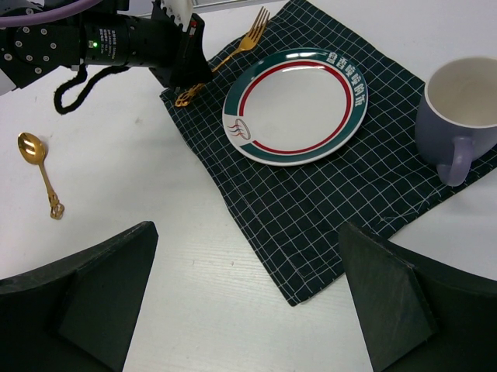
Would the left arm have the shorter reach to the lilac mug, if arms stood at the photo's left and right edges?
no
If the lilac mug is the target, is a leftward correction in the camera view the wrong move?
yes
